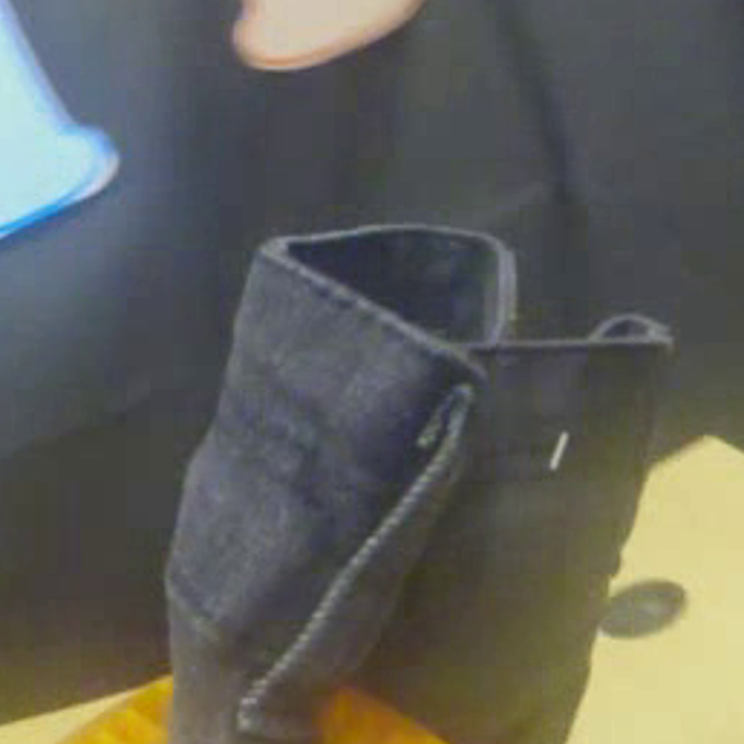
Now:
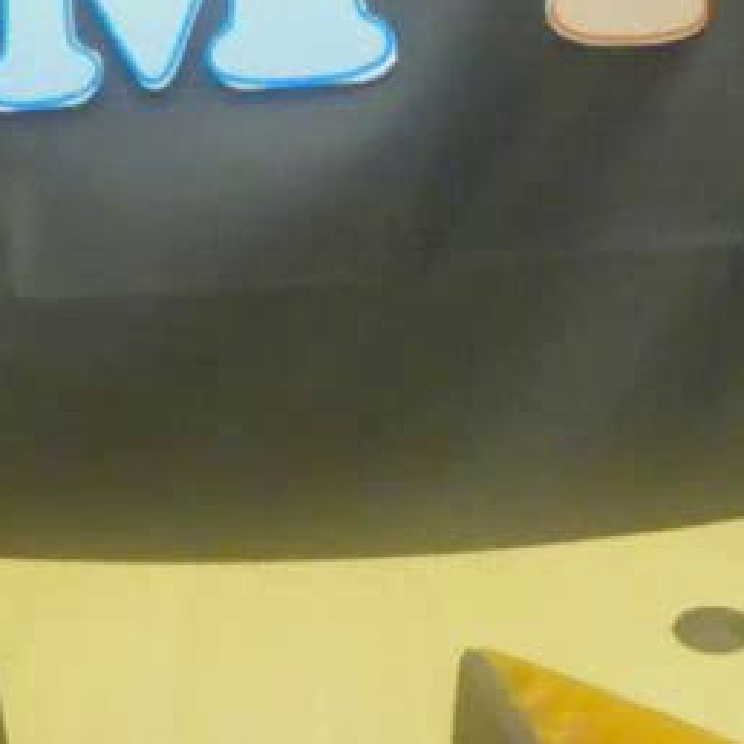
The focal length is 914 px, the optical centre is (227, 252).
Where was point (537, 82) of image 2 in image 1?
[268, 123]
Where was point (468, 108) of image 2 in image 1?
[210, 174]
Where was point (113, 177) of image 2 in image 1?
out of view
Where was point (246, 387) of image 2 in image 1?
[126, 515]
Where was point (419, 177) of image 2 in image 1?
[191, 261]
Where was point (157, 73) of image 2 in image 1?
out of view
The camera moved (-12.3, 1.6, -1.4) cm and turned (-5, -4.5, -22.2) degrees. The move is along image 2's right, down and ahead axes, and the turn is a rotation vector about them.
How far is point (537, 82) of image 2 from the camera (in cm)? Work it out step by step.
Same point in image 1: (268, 123)
Lens distortion: too large to triangulate
Estimated depth ≈ 74.7 cm
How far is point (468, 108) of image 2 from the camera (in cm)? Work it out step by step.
Same point in image 1: (210, 174)
Lens distortion: too large to triangulate
Estimated depth ≈ 74.6 cm
